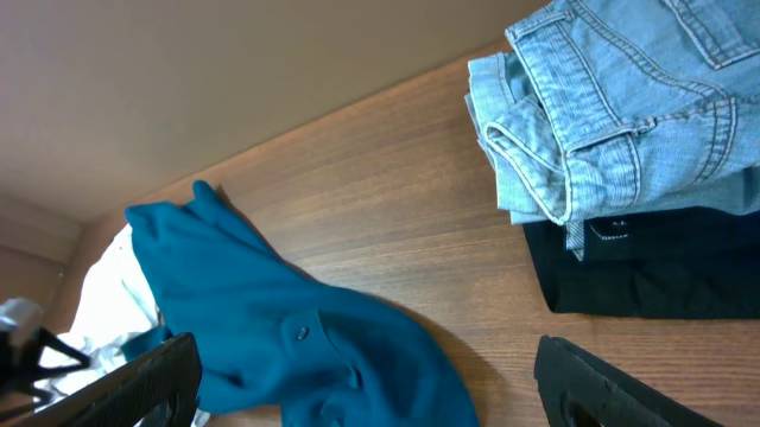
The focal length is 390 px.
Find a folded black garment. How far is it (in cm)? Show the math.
Location: (646, 267)
Edges: (641, 214), (641, 317)
Size in pixels = 317 - 214 = 103 px
Actual size ~ 7.0 cm
Depth = focal length * actual size / size in pixels = 390 * 7.0 / 103 = 26.5 cm
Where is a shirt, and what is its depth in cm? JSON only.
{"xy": [285, 326], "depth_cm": 32.9}
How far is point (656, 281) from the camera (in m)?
0.26
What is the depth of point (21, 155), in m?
0.70
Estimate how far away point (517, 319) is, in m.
0.32
